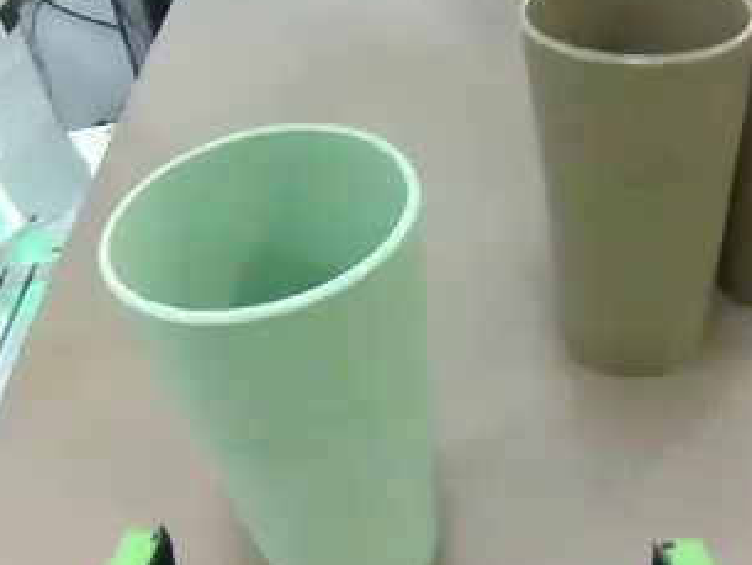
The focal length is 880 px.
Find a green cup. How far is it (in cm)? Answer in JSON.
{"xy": [287, 354], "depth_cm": 21.3}
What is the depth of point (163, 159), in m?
0.607
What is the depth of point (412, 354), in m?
0.242
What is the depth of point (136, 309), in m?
0.217
